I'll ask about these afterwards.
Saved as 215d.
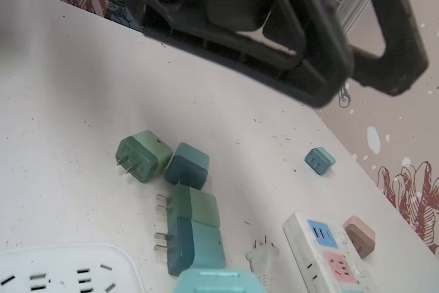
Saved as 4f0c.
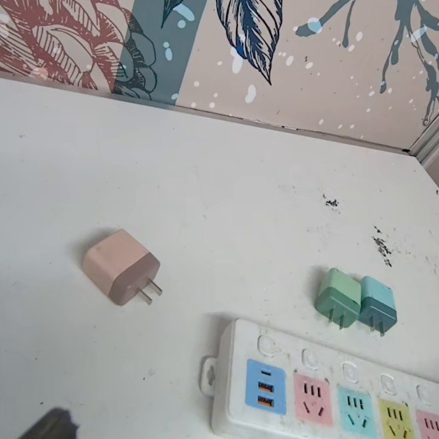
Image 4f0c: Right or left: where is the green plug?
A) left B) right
B) right
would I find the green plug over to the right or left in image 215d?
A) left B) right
A) left
